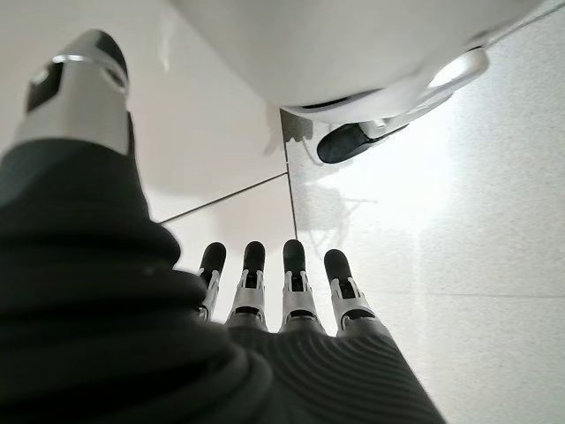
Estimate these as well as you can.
> Please report the distance between the lens and pixel column 177, row 183.
About 9.2 inches.
> Tell me how far into the scene pixel column 177, row 14 sits, measured from the camera.
About 9.6 inches.
> What is the distance between pixel column 538, row 236 and the floor at column 459, row 230, measured point to point? (Use "none" if it's out of view.)
About 4.7 inches.
